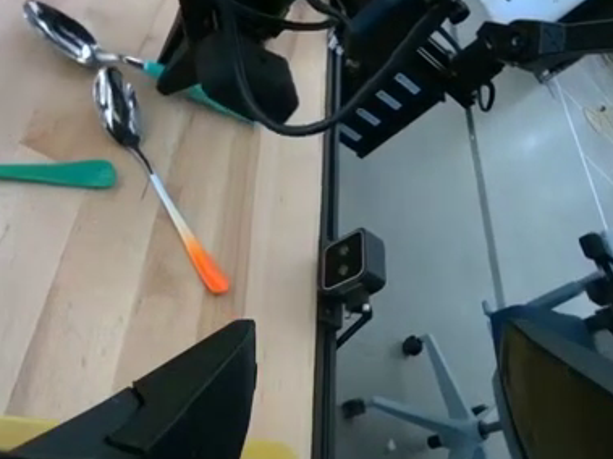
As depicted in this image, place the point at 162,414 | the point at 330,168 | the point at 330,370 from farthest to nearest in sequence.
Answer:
the point at 330,168 → the point at 330,370 → the point at 162,414

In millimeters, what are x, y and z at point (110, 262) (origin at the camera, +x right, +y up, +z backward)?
(-118, -20, -323)

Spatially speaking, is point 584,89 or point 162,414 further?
point 584,89

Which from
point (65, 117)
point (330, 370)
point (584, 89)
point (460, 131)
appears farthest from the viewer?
point (584, 89)

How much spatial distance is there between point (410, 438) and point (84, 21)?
1476 mm

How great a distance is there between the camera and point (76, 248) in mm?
314

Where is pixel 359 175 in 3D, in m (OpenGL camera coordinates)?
(0.212, 0.211, -2.060)

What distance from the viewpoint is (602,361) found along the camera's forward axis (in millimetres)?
81

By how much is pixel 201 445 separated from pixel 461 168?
108.64 inches

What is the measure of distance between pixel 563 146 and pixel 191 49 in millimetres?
4273

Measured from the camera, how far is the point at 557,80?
4.805 meters

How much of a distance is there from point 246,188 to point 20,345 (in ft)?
0.672

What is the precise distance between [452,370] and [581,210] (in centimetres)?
239.5

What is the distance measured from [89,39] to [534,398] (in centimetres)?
38.8

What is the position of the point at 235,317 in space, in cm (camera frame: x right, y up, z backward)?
(-4.8, -6.1, -36.1)

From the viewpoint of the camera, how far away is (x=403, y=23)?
295 millimetres

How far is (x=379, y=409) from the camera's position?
4.861 ft

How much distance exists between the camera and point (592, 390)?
0.238ft

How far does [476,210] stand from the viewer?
8.493ft

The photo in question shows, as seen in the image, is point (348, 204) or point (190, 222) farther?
point (348, 204)

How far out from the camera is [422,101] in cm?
79.1

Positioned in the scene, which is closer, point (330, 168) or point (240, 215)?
point (240, 215)

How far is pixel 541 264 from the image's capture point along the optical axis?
2807 millimetres
